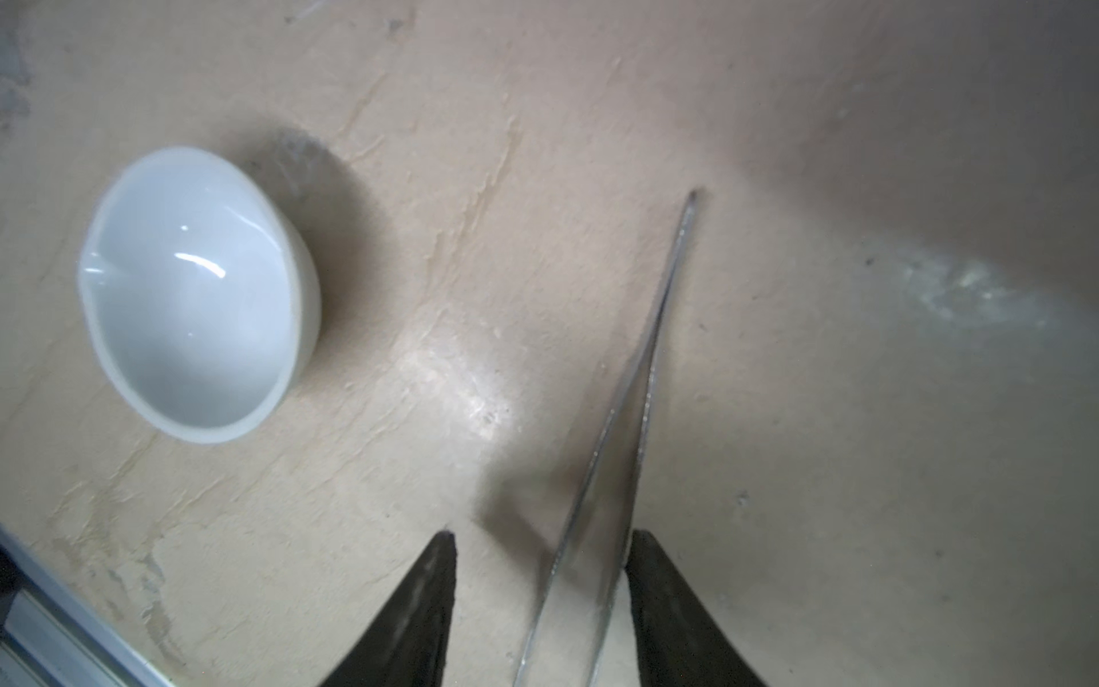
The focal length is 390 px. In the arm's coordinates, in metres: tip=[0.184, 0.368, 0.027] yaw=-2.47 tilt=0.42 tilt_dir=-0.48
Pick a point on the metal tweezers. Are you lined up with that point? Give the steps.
Metal tweezers: pixel (668, 281)
Where the gripper would land: (548, 529)
Gap right in the image ≈ 0.031 m
Gap up in the image ≈ 0.063 m
Image right, in the arm's axes = (cos(yaw), sin(yaw)) = (cos(-2.47), sin(-2.47)) = (-0.783, -0.622)
Image up, in the arm's axes = (-sin(yaw), cos(yaw)) = (0.622, -0.783)
Move = gap right * image right + gap up * image up = 0.031 * (-0.783, -0.622) + 0.063 * (0.622, -0.783) = (0.015, -0.069) m
Goal = tip + move = (0.184, 0.368) + (0.015, -0.069) = (0.199, 0.299) m
Length of the move = sqrt(0.015^2 + (-0.069)^2) = 0.071 m
Lined up (within 0.02 m)? 0.071 >= 0.02, so no
